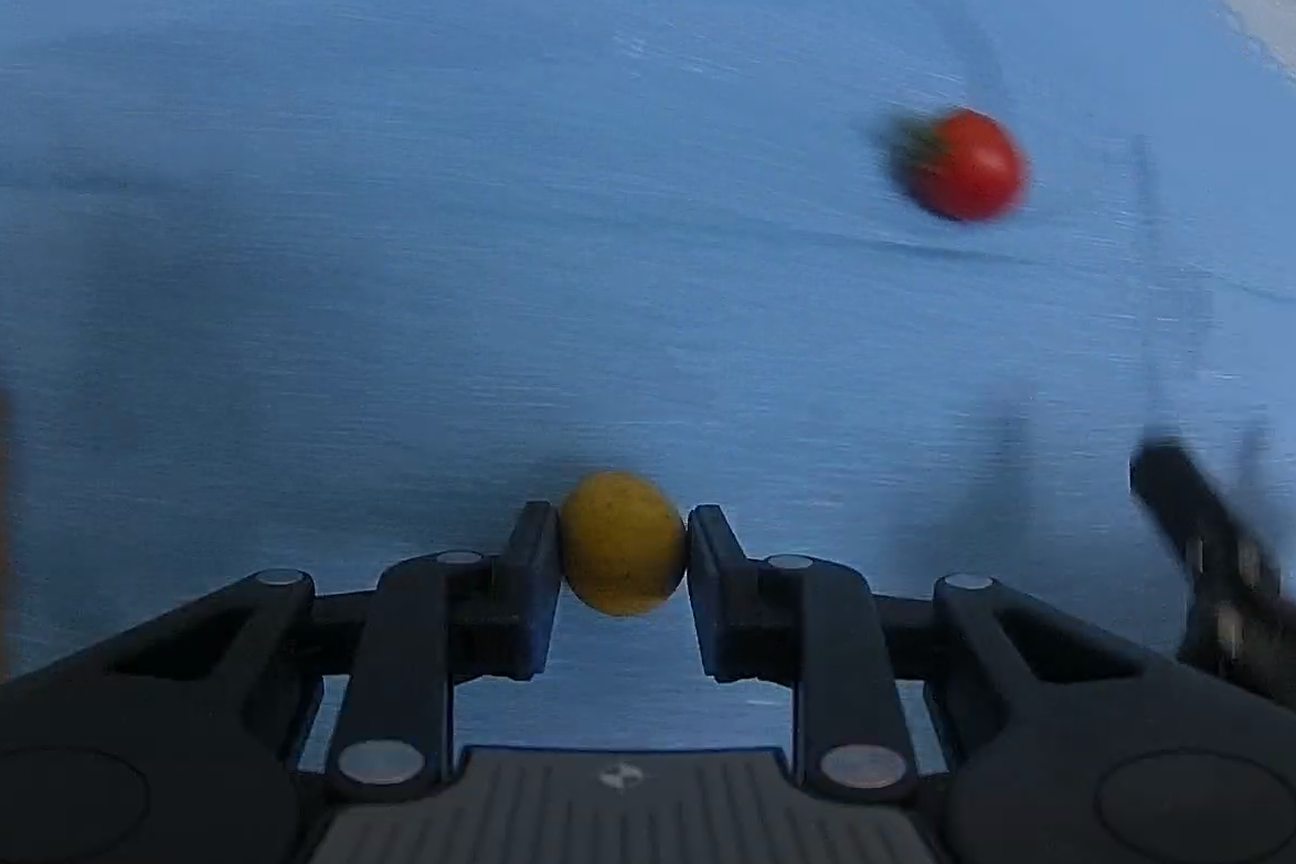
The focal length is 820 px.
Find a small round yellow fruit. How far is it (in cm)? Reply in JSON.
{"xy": [622, 525], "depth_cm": 13.7}
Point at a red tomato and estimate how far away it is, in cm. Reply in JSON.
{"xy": [965, 172], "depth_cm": 21.2}
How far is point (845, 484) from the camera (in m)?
0.200
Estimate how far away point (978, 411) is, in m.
0.214
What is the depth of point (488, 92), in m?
0.207
